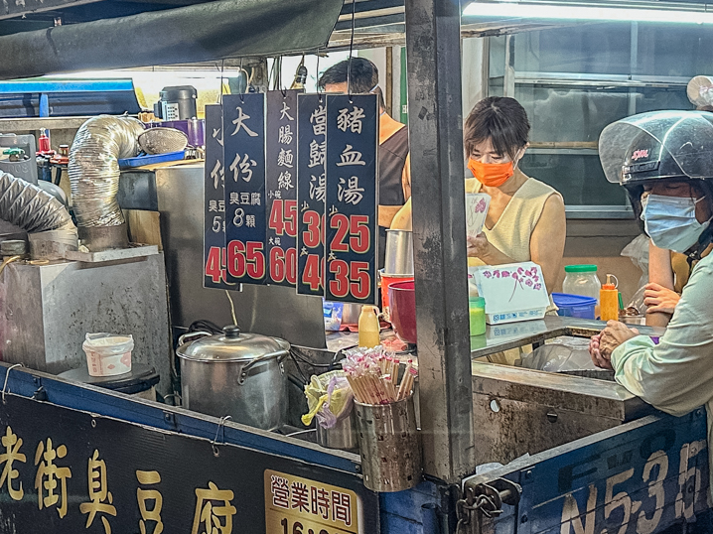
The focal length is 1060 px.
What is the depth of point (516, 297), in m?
4.023
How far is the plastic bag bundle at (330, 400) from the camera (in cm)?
295.1
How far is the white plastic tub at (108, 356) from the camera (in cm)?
367.6
